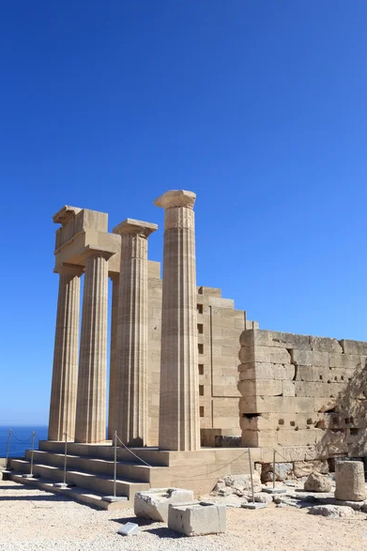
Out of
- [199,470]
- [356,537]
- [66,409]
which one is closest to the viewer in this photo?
[356,537]

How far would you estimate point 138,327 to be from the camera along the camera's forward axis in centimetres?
2017

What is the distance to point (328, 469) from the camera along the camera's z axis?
19.7 meters

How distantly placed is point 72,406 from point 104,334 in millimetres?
4071

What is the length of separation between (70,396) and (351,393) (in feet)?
39.4

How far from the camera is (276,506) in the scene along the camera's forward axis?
1422 centimetres

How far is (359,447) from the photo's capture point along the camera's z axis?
20873 mm

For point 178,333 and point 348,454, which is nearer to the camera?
point 178,333

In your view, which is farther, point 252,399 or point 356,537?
point 252,399

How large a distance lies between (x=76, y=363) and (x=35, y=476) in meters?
5.92

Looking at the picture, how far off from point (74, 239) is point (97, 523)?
49.2 ft

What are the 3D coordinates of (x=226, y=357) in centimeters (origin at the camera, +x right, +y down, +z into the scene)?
(203, 385, 2608)

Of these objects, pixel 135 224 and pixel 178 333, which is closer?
pixel 178 333

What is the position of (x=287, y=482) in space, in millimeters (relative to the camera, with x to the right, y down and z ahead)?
(3384, 6710, 17974)

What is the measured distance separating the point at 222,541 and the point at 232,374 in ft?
51.9

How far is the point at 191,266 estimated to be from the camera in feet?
58.6

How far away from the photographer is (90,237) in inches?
939

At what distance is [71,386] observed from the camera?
24.9 metres

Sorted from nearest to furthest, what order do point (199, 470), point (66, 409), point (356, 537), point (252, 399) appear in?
point (356, 537) < point (199, 470) < point (252, 399) < point (66, 409)

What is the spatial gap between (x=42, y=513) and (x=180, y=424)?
15.3 ft

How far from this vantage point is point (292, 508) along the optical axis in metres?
13.9

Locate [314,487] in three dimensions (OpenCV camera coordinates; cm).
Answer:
(380, 614, 1601)

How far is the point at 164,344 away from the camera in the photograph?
17246mm
